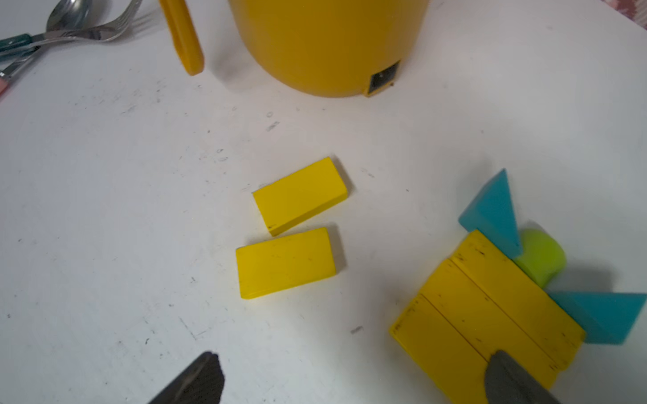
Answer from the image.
(1) The point at (328, 361): more than 8.1 centimetres from the lens or not?
Solution: yes
(2) The point at (237, 376): more than 40 centimetres from the lens or not?
Solution: no
(3) The point at (242, 267): more than 8.1 centimetres from the lens or not?
Solution: yes
(4) The point at (632, 93): more than 10 centimetres from the lens or not?
Solution: yes
(5) The point at (19, 370): more than 10 centimetres from the lens or not?
Solution: yes
(6) The point at (496, 190): more than 10 centimetres from the lens or not?
Solution: yes
(7) Please tell me the depth of the point at (163, 148) as seen from the camera. Report lengths in cm. Spell it out.
Solution: twenty-four centimetres
(8) what's the real distance the point at (328, 361) to the point at (237, 376)
Report lengths in cm. Spell it out.
Solution: six centimetres
